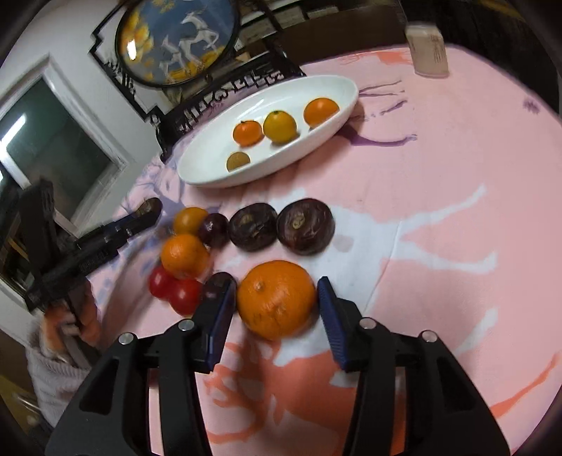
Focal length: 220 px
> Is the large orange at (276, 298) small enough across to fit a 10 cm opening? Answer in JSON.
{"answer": true}
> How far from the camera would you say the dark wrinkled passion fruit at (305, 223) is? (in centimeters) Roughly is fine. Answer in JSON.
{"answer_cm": 14}
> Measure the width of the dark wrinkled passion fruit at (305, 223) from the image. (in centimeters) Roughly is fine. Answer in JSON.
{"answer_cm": 4}
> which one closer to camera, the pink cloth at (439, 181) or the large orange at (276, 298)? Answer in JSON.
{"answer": "large orange"}
